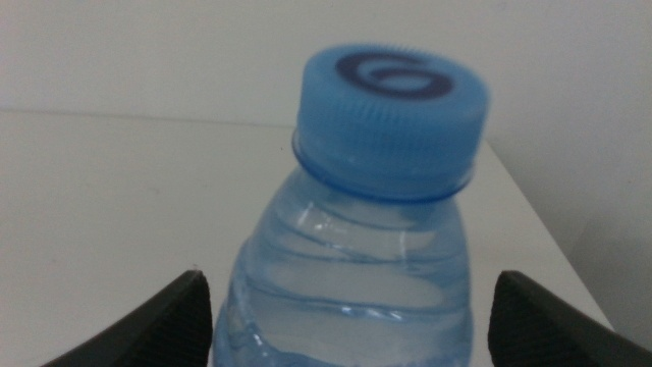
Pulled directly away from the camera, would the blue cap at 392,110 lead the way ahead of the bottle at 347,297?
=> yes
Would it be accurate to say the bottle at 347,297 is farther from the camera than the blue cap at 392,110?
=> no
